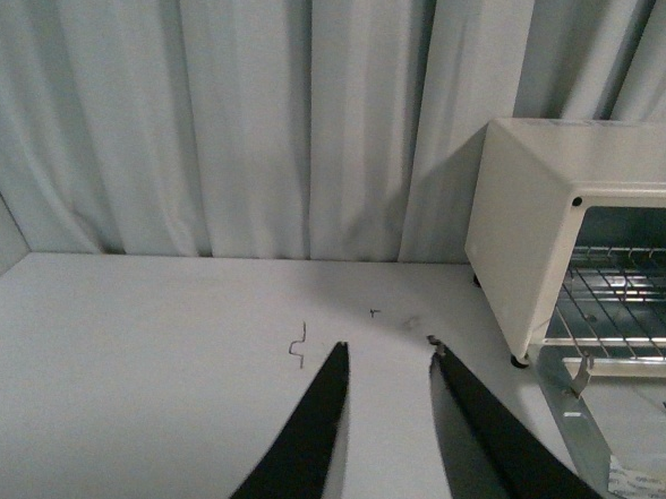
Find the oven. Give the pixel, then the depth in inches. -> (x=546, y=209), 14.0 in
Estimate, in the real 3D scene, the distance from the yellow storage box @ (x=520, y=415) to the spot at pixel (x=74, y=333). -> not in view
In this image, which is closer: the spot at pixel (x=378, y=26) or the spot at pixel (x=553, y=269)? -> the spot at pixel (x=553, y=269)
